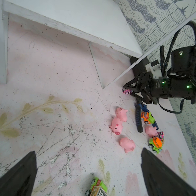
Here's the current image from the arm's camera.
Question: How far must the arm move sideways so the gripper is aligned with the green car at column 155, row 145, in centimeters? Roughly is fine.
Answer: From here, 23 centimeters right.

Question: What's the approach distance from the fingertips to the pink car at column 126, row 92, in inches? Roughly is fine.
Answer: Approximately 14 inches.

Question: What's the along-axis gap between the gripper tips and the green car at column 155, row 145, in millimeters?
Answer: 203 millimeters more.

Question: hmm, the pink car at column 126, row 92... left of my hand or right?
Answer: Right.

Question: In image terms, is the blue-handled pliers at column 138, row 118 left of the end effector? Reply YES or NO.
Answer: NO

